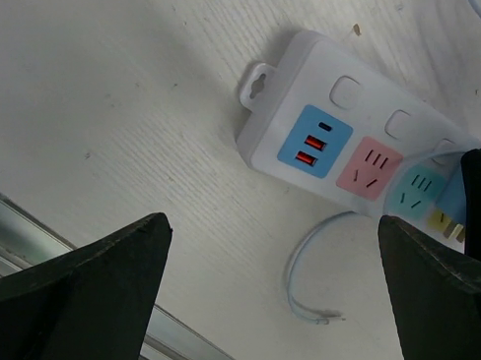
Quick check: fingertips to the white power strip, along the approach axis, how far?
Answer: 3 inches
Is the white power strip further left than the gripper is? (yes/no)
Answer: no
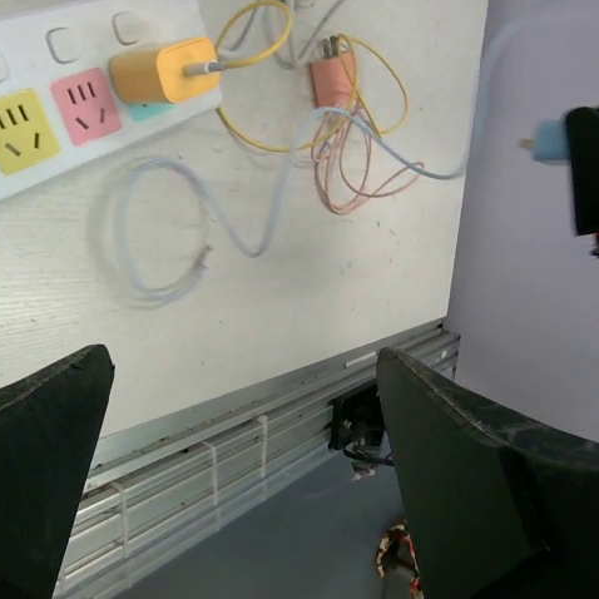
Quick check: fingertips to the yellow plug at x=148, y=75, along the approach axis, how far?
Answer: 7 inches
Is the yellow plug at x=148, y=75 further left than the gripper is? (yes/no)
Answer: yes
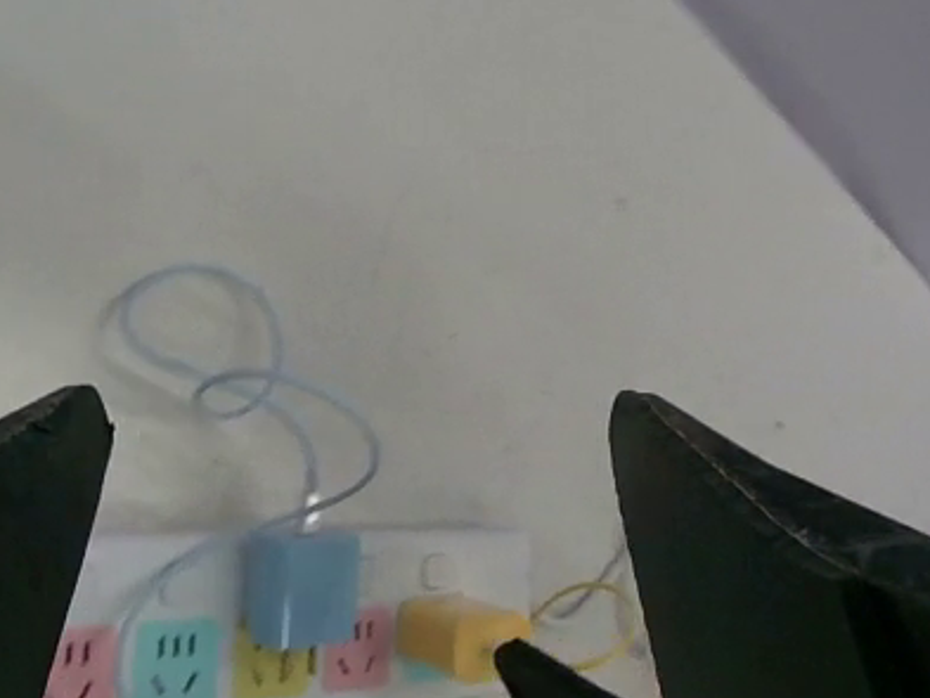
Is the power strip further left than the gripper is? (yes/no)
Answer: yes
